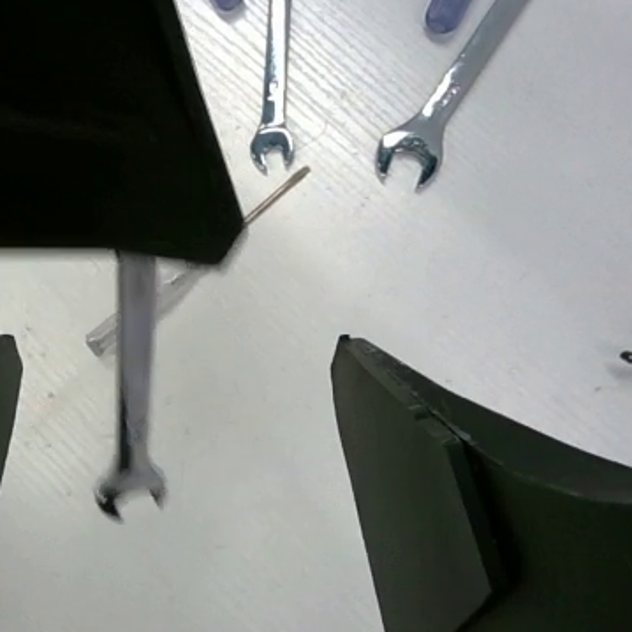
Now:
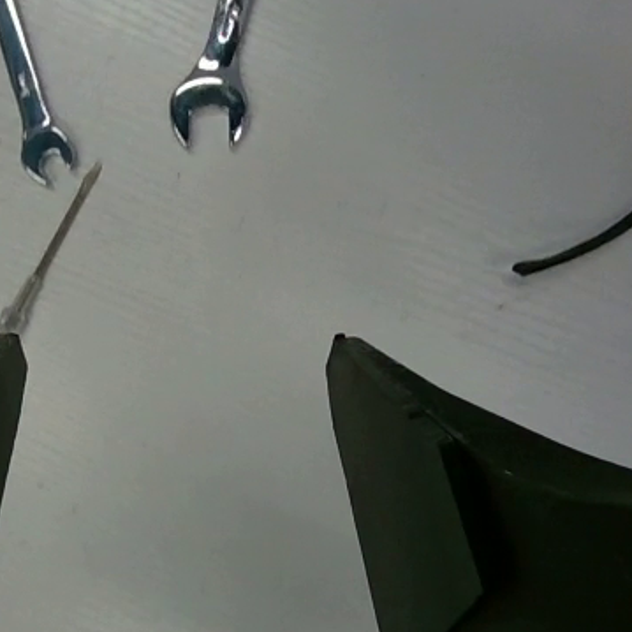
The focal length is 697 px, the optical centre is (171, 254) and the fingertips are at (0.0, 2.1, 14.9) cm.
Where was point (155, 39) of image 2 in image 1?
[385, 91]
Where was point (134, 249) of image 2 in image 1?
[312, 242]
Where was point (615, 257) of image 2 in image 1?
out of view
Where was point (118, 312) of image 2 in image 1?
[281, 287]
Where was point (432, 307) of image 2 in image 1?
[539, 369]
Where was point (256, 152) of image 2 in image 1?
[434, 200]
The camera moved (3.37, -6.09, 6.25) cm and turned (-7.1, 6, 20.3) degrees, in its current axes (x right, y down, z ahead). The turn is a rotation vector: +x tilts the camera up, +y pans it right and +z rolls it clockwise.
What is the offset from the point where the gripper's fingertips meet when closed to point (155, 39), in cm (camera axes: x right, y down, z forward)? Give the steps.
Same point in image 1: (385, 91)
Lens distortion: small
With the camera's turn undone = (385, 91) rotated by (7.1, -6, -20.3) degrees = (230, -51)
Disparity in y = -51 - 39 = -90 px
Pixels from centre = -51 - 254 = -305 px
Depth = (focal length * move down - pixels from centre * move ahead) / disparity = (697 * (-6.09) - (-305) * 6.25) / (-90) = (-4244.73 - (-1906.25)) / (-90) = -2338.48 / (-90) = 26.0 cm
Right of the camera = (x - centre x) * depth / focal length = (155 - 171) * 26.0 / 697 = -0.6 cm
Down from the camera = (y - centre y) * depth / focal length = (39 - 254) * 26.0 / 697 = -8.0 cm
Offset = (right, down, depth) - fingertips = (-0.6, -8.0, 26.0) - (0.0, 2.1, 14.9) = (-0.6, -10.1, 11.1) cm
If I closed now, would that point be between the fingertips? no
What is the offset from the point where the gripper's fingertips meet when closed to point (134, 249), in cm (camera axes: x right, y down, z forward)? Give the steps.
Same point in image 1: (312, 242)
Lens distortion: small
With the camera's turn undone = (312, 242) rotated by (7.1, -6, -20.3) degrees = (212, 122)
Disparity in y = 122 - 249 = -127 px
Pixels from centre = 122 - 254 = -132 px
Depth = (focal length * move down - pixels from centre * move ahead) / disparity = (697 * (-6.09) - (-132) * 6.25) / (-127) = (-4244.73 - (-825)) / (-127) = -3419.73 / (-127) = 26.9 cm
Right of the camera = (x - centre x) * depth / focal length = (134 - 171) * 26.9 / 697 = -1.4 cm
Down from the camera = (y - centre y) * depth / focal length = (249 - 254) * 26.9 / 697 = -0.2 cm
Offset = (right, down, depth) - fingertips = (-1.4, -0.2, 26.9) - (0.0, 2.1, 14.9) = (-1.4, -2.3, 12.0) cm
If I closed now, would that point be between the fingertips? no
